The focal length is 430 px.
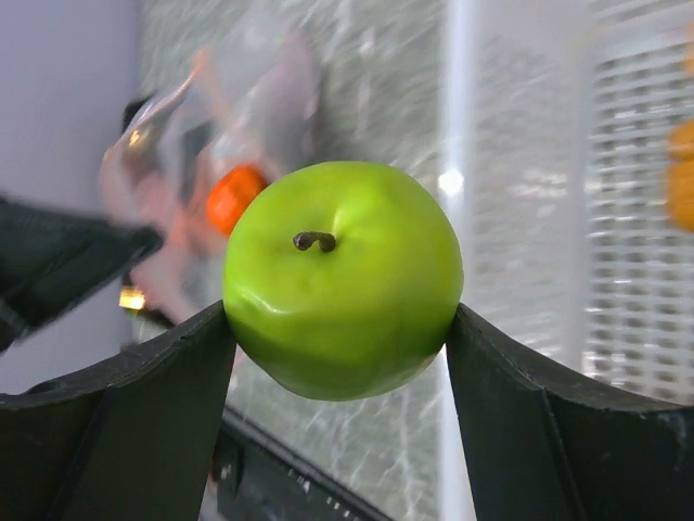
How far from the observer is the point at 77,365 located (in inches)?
28.85

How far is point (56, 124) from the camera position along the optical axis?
659mm

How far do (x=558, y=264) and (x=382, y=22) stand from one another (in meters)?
0.25

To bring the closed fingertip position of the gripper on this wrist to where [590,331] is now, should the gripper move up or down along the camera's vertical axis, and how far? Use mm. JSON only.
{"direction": "down", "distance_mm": 27}

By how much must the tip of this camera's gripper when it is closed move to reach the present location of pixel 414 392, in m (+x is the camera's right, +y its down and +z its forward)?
(0.055, 0.094, 0.209)

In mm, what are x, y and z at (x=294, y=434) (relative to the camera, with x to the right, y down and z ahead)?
(-67, 194, 467)

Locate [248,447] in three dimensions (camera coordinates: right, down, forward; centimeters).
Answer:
(-13.1, 23.3, 52.1)

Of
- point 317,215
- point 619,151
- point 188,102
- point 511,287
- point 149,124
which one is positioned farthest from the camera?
point 149,124

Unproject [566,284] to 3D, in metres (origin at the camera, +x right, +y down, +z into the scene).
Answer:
(0.136, 0.017, 0.273)

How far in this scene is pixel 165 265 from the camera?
630mm

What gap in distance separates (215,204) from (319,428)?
24.8 centimetres

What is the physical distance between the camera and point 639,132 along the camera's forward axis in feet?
0.79

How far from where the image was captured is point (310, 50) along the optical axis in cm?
42.9

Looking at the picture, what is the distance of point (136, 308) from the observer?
2.299 ft

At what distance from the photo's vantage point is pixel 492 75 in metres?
0.21

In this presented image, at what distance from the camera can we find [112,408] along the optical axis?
7.3 cm

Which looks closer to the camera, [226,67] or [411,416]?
[411,416]

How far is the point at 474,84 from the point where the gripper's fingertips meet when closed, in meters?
0.13

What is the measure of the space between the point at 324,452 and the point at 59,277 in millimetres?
310

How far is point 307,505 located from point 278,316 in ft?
1.38

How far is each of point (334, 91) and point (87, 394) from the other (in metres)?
0.39

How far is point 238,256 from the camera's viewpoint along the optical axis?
12.4 centimetres

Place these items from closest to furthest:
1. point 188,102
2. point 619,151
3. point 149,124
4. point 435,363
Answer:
point 619,151
point 435,363
point 188,102
point 149,124

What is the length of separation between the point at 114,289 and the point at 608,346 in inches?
30.48

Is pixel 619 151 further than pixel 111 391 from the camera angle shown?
Yes

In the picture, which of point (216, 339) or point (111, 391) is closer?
point (111, 391)

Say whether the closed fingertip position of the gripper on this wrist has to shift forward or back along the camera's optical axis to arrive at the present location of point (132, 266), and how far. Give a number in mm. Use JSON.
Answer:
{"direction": "forward", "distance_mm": 92}
